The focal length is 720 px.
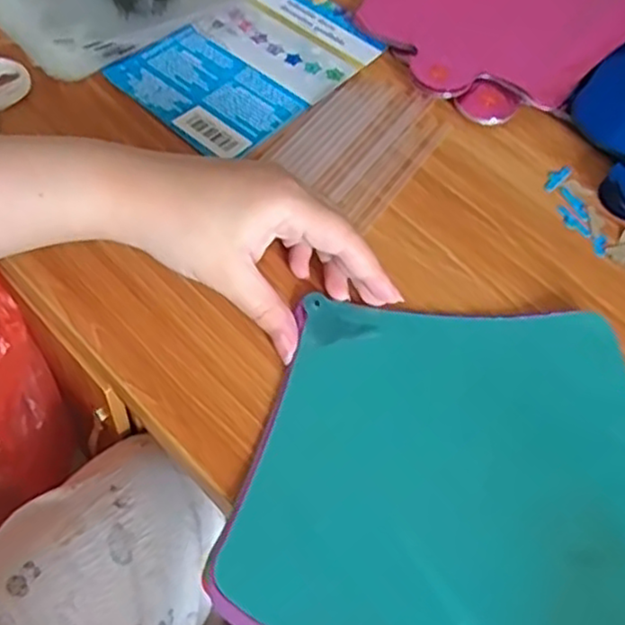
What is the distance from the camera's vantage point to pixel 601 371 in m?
0.381

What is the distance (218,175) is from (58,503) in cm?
34.1

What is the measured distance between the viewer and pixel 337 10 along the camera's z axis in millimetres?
557

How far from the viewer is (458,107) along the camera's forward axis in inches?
19.80

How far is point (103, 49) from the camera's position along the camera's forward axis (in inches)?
19.72

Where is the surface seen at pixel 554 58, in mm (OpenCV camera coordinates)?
(171, -180, 517)

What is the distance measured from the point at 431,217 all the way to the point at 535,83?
143 millimetres

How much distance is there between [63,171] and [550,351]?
0.871 feet

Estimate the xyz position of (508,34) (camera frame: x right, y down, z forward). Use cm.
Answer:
(14.2, -20.1, 52.8)

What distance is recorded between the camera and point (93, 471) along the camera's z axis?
1.975 feet

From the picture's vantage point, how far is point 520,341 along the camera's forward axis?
391mm

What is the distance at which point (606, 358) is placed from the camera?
1.266 ft

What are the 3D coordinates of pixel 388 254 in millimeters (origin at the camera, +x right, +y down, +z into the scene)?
(45, -35, 427)

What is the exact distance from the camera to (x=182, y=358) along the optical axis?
38.5cm

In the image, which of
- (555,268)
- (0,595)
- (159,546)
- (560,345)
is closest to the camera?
(560,345)

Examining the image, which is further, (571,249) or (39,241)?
(571,249)

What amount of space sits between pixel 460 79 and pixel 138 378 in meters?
0.304

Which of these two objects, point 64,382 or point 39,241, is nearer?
point 39,241

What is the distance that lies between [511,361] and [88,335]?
226 millimetres

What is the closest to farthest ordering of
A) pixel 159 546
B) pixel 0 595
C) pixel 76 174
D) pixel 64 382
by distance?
pixel 76 174 < pixel 0 595 < pixel 159 546 < pixel 64 382

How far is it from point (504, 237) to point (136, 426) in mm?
366

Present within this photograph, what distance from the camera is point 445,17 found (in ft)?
1.761

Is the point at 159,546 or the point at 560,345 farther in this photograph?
the point at 159,546
